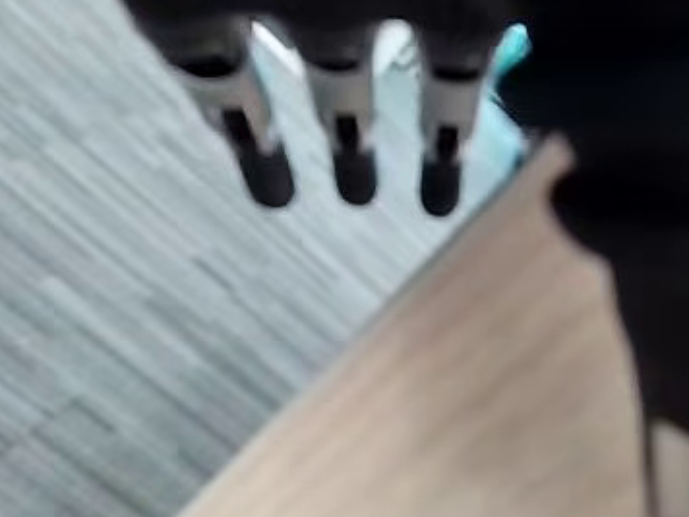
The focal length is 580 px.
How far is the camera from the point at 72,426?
0.820m

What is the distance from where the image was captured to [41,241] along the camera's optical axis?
1035 millimetres

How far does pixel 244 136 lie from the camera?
0.165 m

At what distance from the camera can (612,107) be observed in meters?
0.046

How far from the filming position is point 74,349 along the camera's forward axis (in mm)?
914

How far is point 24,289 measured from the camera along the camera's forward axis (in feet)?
3.110

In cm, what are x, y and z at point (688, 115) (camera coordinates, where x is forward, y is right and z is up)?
(4.1, 2.5, 1.1)

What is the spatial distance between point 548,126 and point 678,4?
15mm

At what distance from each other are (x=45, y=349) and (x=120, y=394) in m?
0.114

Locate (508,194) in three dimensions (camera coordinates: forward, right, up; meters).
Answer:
(0.098, 0.028, 0.011)

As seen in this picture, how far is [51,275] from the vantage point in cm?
99.4

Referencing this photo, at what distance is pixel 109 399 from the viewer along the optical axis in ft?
2.885

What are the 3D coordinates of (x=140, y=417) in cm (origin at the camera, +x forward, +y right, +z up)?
(88.4, -29.0, -23.0)

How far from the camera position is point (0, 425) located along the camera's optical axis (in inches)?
30.54
